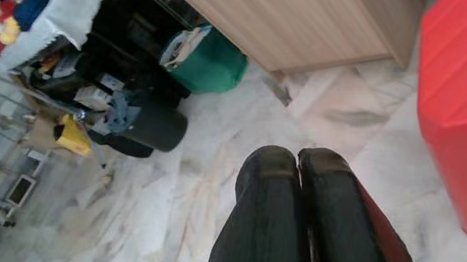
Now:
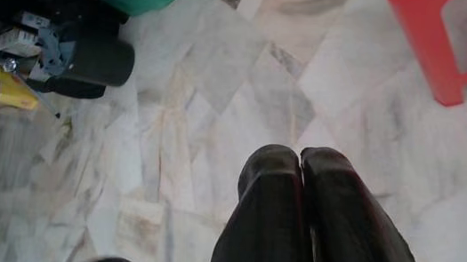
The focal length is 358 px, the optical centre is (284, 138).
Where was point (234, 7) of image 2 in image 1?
[285, 105]
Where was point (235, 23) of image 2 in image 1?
[283, 119]
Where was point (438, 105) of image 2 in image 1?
[464, 235]
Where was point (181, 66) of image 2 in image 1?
[227, 146]
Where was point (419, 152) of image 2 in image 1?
out of view
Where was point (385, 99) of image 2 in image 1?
[413, 218]
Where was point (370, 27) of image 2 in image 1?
[407, 148]
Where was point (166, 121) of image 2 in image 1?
[201, 193]
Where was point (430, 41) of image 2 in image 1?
[459, 178]
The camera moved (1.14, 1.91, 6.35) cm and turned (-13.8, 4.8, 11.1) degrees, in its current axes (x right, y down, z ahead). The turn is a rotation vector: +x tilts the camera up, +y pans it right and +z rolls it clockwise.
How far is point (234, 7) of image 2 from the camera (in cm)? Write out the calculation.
Same point in image 1: (285, 105)
Lens distortion: small
Without the rotation = (285, 105) rotated by (13.8, -4.8, -11.1) degrees = (239, 18)
Shift in y = 18 − 7 = 11 px
Pixels from centre = 18 − 138 = -120 px
Depth = (focal length × move down − pixels from centre × move ahead) ÷ shift = (358 × 1.91 − (-120) × 6.35) ÷ 11 = (683.78 − (-762)) ÷ 11 = 1445.78 ÷ 11 = 131.4 cm
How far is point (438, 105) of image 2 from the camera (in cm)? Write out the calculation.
Same point in image 1: (464, 235)
Lens distortion: small
Without the rotation = (464, 235) rotated by (13.8, -4.8, -11.1) degrees = (430, 114)
Shift in y = 114 − 105 = 9 px, too small to triangulate
Estimated depth ≈ 81.3 cm
